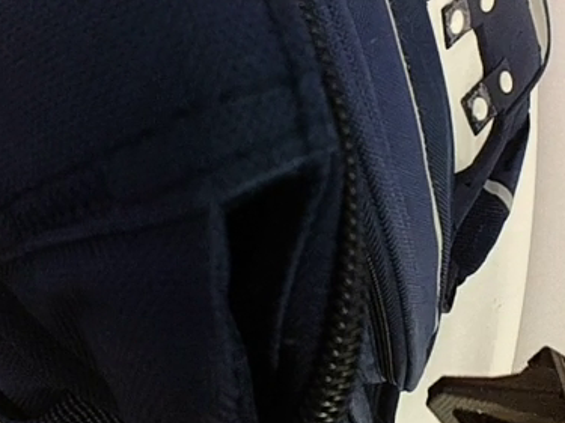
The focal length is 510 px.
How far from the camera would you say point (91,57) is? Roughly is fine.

6cm

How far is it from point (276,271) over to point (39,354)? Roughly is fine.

4cm

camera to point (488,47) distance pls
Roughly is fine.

28cm

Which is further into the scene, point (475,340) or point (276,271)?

Point (475,340)

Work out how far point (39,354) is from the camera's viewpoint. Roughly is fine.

8cm

